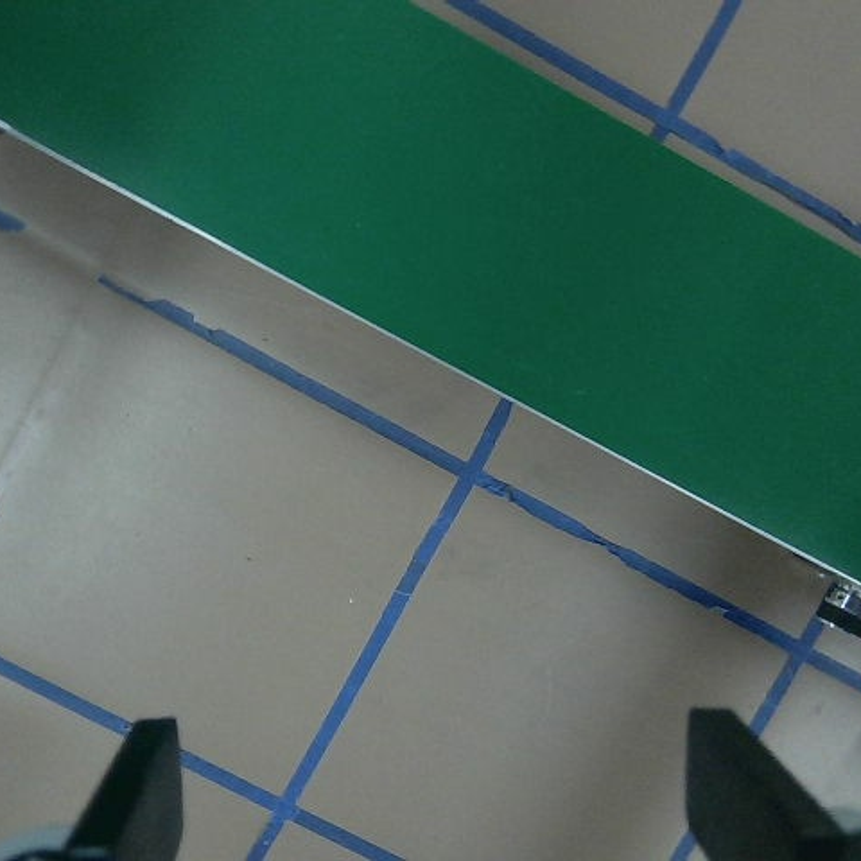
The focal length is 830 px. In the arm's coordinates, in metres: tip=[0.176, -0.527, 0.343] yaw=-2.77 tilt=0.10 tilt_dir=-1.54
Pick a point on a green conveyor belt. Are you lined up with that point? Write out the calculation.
Green conveyor belt: pixel (359, 147)
Where the gripper would land: (369, 518)
Offset right in the picture ≈ -0.004 m
Offset up in the picture ≈ 0.195 m
Picture right, in the arm's axes = (cos(yaw), sin(yaw)) = (cos(-2.77), sin(-2.77)) = (-0.932, -0.363)
Picture up, in the arm's axes = (-sin(yaw), cos(yaw)) = (0.363, -0.932)
Move = offset right * picture right + offset up * picture up = -0.004 * (-0.932, -0.363) + 0.195 * (0.363, -0.932) = (0.075, -0.180) m
Goal = tip + move = (0.176, -0.527) + (0.075, -0.180) = (0.251, -0.707) m
Distance to move = sqrt(0.075^2 + (-0.180)^2) = 0.195 m
Lined up (within 0.02 m)? 0.195 >= 0.02, so no
